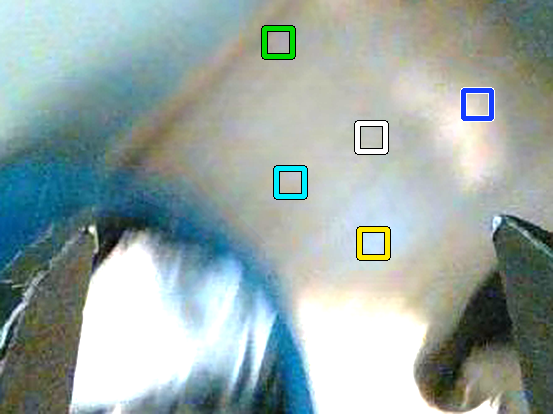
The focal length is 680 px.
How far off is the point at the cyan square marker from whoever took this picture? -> 61.8 cm
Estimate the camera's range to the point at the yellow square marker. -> 61.8 cm
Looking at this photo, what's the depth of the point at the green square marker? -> 60.5 cm
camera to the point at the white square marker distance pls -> 61.6 cm
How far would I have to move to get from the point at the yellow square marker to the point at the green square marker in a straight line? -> 19.9 cm
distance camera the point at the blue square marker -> 60.4 cm
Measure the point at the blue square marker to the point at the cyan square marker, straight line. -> 17.9 cm
